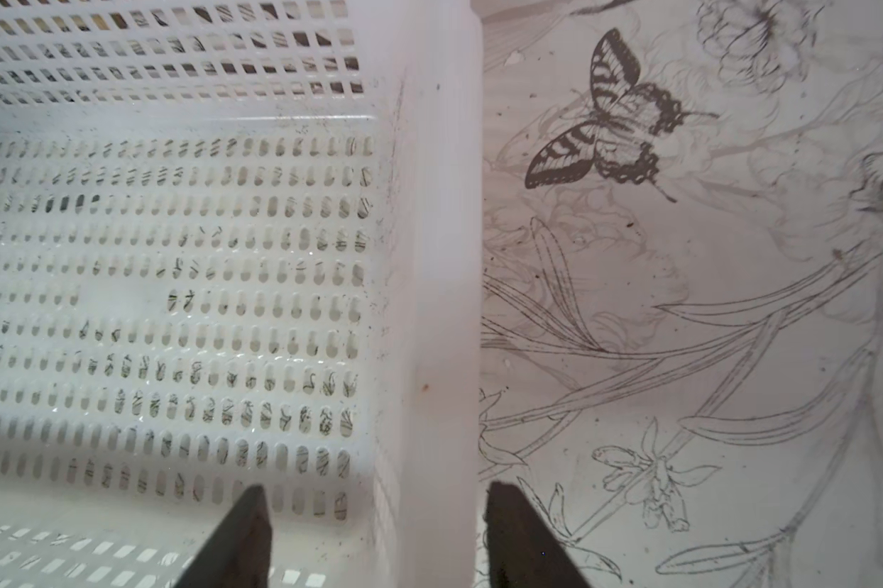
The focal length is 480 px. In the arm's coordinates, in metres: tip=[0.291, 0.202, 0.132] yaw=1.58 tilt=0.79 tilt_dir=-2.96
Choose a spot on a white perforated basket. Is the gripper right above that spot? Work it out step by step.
White perforated basket: pixel (97, 149)
Spot straight below the gripper: (431, 457)
Offset right in the picture ≈ -0.187 m
Offset up in the picture ≈ 0.150 m
Picture right, in the arm's axes = (cos(yaw), sin(yaw)) = (cos(1.58), sin(1.58)) = (-0.009, 1.000)
Picture up, in the arm's axes = (-sin(yaw), cos(yaw)) = (-1.000, -0.009)
Move = offset right × picture right + offset up × picture up = -0.187 × (-0.009, 1.000) + 0.150 × (-1.000, -0.009) = (-0.148, -0.188) m
Goal = tip + move = (0.291, 0.202) + (-0.148, -0.188) = (0.143, 0.014) m
Length of the move = √((-0.148)² + (-0.188)²) = 0.239 m
Lined up (within 0.02 m)? 0.239 ≥ 0.02, so no
